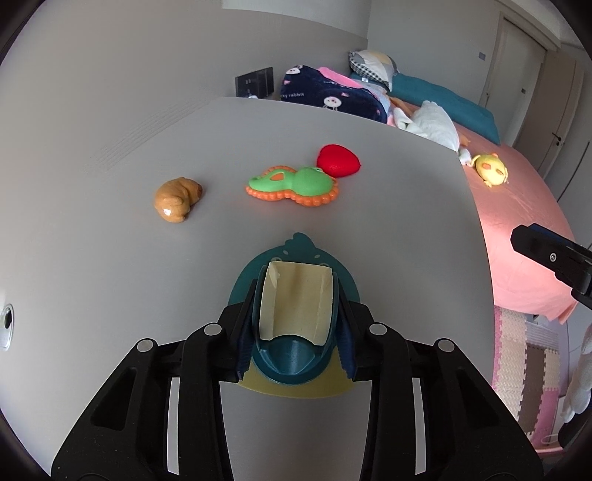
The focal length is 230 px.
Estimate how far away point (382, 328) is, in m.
0.077
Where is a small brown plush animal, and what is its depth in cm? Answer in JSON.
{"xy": [175, 197], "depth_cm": 16.6}
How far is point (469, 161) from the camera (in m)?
0.869
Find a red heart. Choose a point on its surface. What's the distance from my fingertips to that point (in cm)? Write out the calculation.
Where the fingertips would meet: pixel (296, 295), depth ≈ 13.1 cm
Red heart: pixel (336, 161), depth ≈ 22.1 cm
Ahead = object depth - fingertip depth = 22.1 - 13.1 = 9.0 cm
Right of the fingertips ≈ 4.0 cm
Down from the fingertips ≈ -11.0 cm
Straight-line distance = √(ahead² + right² + down²) = √(9.0² + 4.0² + (-11.0)²) = 14.8 cm
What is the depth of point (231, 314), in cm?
9.0
